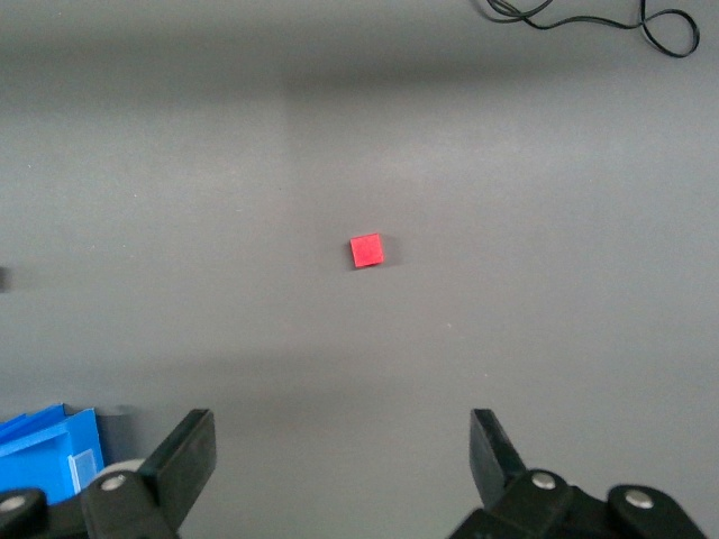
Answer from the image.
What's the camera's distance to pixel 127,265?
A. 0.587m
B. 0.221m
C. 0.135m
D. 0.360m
A. 0.587m
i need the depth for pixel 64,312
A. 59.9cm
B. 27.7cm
A. 59.9cm
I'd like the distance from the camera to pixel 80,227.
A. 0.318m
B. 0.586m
B. 0.586m
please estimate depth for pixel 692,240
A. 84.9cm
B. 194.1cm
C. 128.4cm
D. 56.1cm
D. 56.1cm
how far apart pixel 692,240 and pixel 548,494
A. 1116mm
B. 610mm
B. 610mm
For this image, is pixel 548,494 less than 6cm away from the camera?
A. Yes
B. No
B. No
